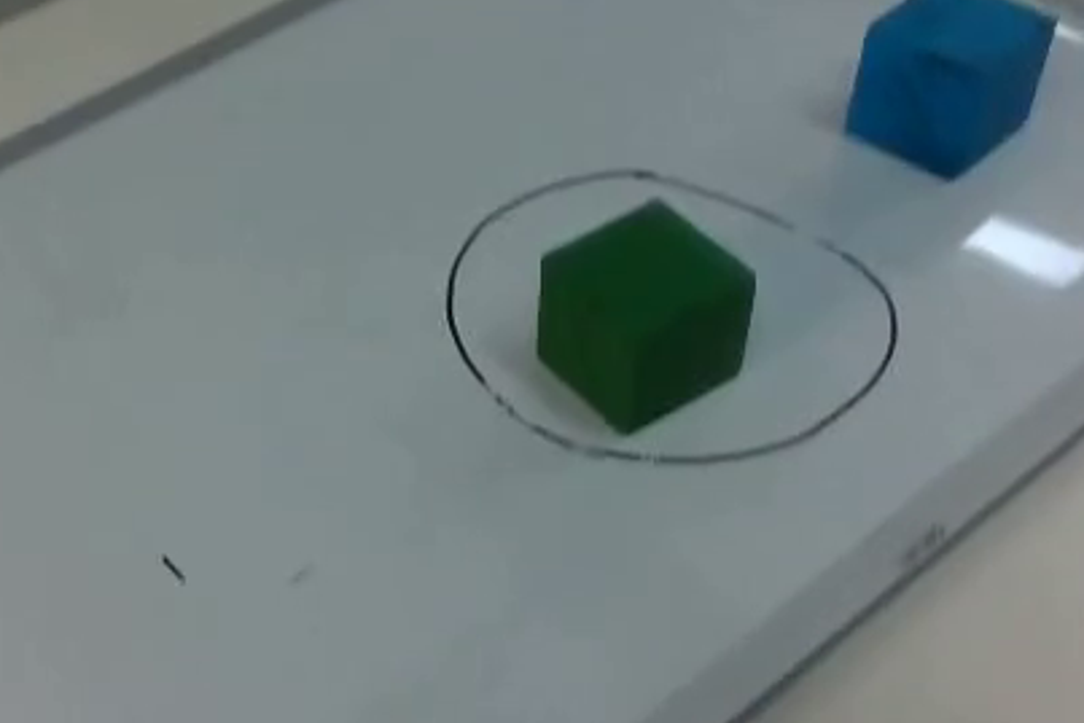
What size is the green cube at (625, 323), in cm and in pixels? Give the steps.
Physical size ≈ 7.3 cm
Edges: (547, 365), (742, 262)
Apparent size = √((742 - 547)² + (365 - 262)²) = 221 px
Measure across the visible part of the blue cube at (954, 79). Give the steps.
Physical size ≈ 7.0 cm
Edges: (864, 43), (1029, 109)
Apparent size = √((1029 - 864)² + (109 - 43)²) = 178 px
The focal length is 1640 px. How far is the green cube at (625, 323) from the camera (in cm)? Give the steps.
Depth = focal length × physical size / apparent size = 1640 × 7.3 / 221 = 54.2 cm
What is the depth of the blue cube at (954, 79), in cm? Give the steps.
Depth = focal length × physical size / apparent size = 1640 × 7.0 / 178 = 64.5 cm
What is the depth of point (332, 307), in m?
0.604
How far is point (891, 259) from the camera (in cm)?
60.0
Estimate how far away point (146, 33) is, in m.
0.758
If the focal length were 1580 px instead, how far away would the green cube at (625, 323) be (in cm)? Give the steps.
Depth = focal length × physical size / apparent size = 1580 × 7.3 / 221 = 52.2 cm
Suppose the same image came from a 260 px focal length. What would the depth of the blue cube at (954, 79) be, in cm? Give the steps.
Depth = focal length × physical size / apparent size = 260 × 7.0 / 178 = 10.2 cm
